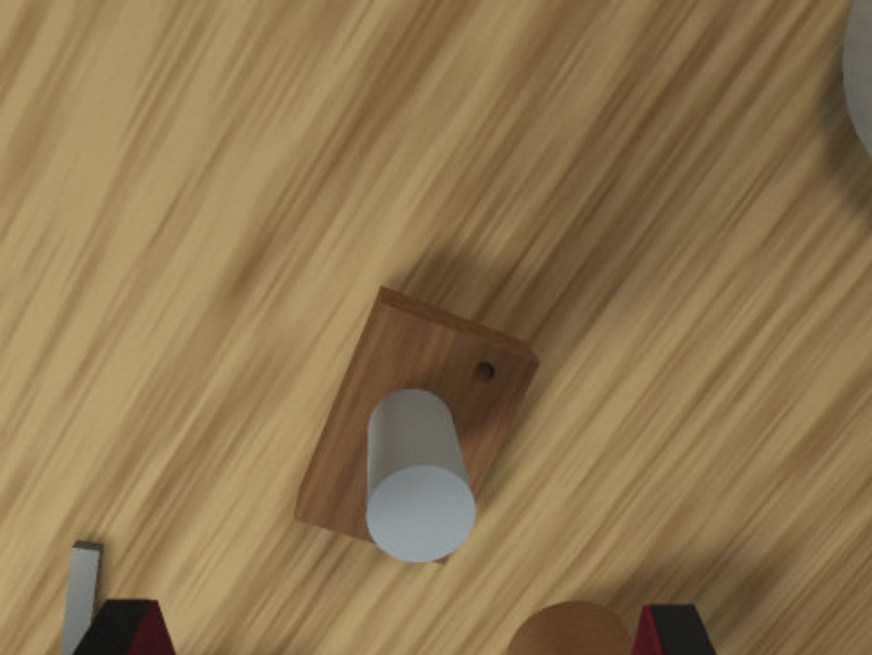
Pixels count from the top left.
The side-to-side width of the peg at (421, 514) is 0.026 meters.
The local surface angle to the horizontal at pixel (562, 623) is 88 degrees.
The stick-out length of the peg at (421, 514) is 0.050 meters.
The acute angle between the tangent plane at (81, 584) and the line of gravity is 90 degrees.
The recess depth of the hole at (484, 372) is 0.004 meters.
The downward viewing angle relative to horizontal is 74 degrees.
